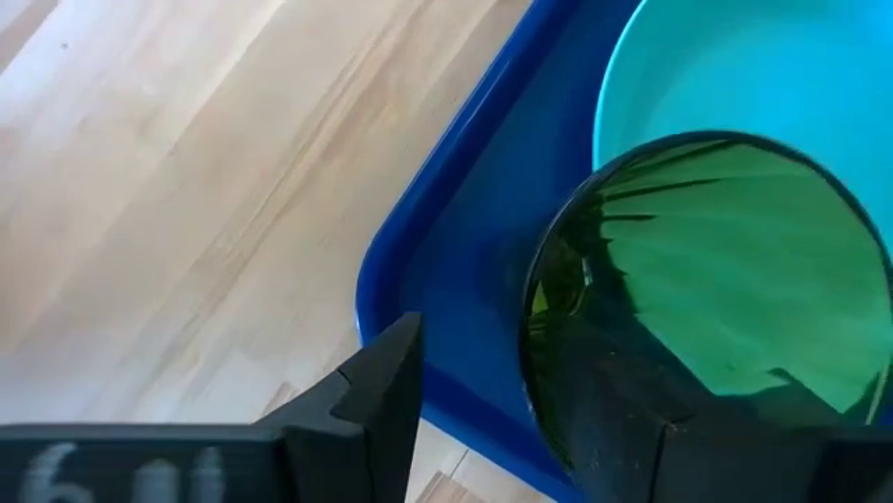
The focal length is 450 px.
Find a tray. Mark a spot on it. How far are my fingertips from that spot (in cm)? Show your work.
Where the fingertips would meet: pixel (491, 334), depth ≈ 11.0 cm
Tray: pixel (507, 166), depth ≈ 25.9 cm
Ahead = object depth - fingertip depth = 25.9 - 11.0 = 14.9 cm
Right of the fingertips ≈ 2.3 cm
Down from the fingertips ≈ -7.0 cm
Distance = sqrt(ahead^2 + right^2 + down^2) = sqrt(14.9^2 + 2.3^2 + (-7.0)^2) = 16.6 cm
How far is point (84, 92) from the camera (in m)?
0.237
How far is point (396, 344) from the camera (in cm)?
8.6
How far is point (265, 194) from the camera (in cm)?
24.8
